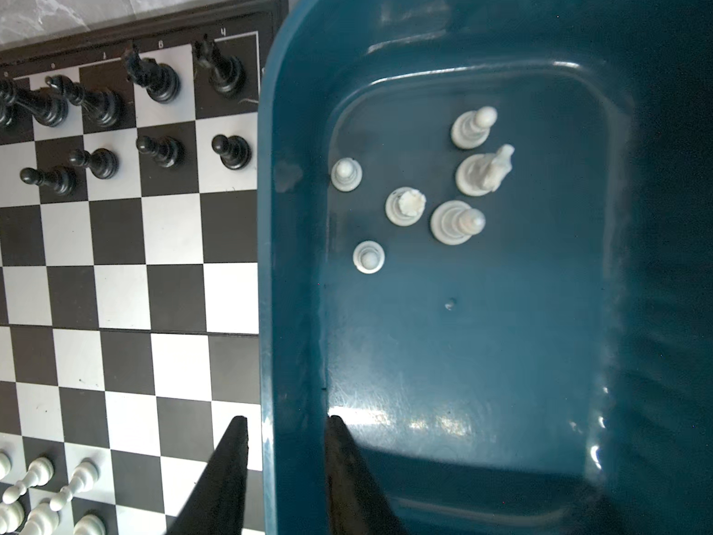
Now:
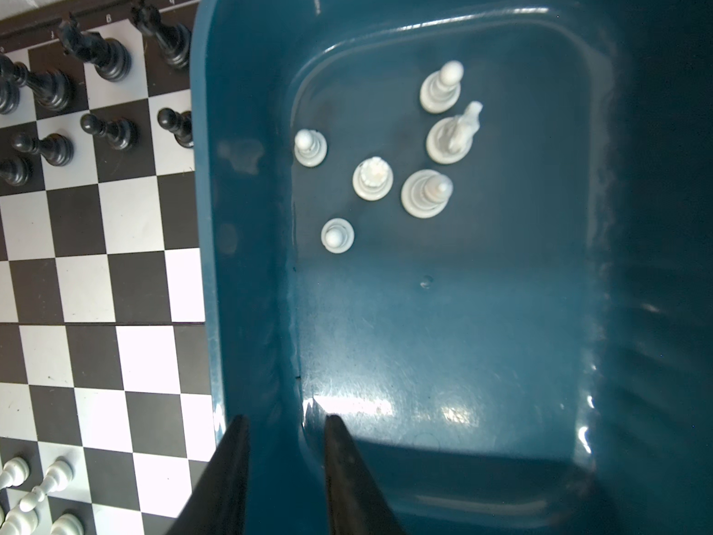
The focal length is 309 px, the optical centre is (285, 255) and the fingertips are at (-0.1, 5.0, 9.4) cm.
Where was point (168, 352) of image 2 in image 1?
[201, 360]
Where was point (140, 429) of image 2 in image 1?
[169, 434]
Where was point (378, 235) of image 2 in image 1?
[407, 258]
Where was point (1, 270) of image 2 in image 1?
[38, 274]
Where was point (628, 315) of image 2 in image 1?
[637, 343]
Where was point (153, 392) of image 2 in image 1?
[184, 399]
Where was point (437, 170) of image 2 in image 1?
[466, 202]
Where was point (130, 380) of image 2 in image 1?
[161, 386]
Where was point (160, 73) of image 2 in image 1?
[209, 98]
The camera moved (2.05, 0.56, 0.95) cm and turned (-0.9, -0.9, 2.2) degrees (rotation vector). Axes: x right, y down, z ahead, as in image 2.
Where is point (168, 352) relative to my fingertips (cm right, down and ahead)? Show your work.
Match in image 1: (201, 360)
Lens distortion: small
Without the rotation = (201, 360) rotated by (0.9, 0.9, -2.2) degrees = (211, 357)
Shift in x = 211 − 168 = 43 px
Pixels from centre = 211 − 285 = -74 px
Depth = (focal length × move right − pixels from centre × move ahead) / shift = (309 × 2.05 − (-74) × 0.95) / 43 = (633.45 − (-70.3)) / 43 = 703.75 / 43 = 16.4 cm
Right of the camera ≈ -6.2 cm
Down from the camera ≈ 4.8 cm
Offset = (right, down, depth) − fingertips = (-6.2, 4.8, 16.4) − (-0.1, 5.0, 9.4) = (-6.1, -0.2, 7.0) cm
Would the fingertips close on that exact spot? no
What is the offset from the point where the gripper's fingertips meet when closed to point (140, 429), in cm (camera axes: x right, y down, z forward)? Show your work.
Match in image 1: (169, 434)
Lens distortion: small
Without the rotation = (169, 434) rotated by (0.9, 0.9, -2.2) degrees = (182, 431)
Shift in x = 182 − 140 = 42 px
Pixels from centre = 182 − 285 = -103 px
Depth = (focal length × move right − pixels from centre × move ahead) / shift = (309 × 2.05 − (-103) × 0.95) / 42 = (633.45 − (-97.85)) / 42 = 731.3 / 42 = 17.4 cm
Right of the camera ≈ -8.2 cm
Down from the camera ≈ 9.2 cm
Offset = (right, down, depth) − fingertips = (-8.2, 9.2, 17.4) − (-0.1, 5.0, 9.4) = (-8.1, 4.2, 8.0) cm
Would the fingertips close on that exact spot? no
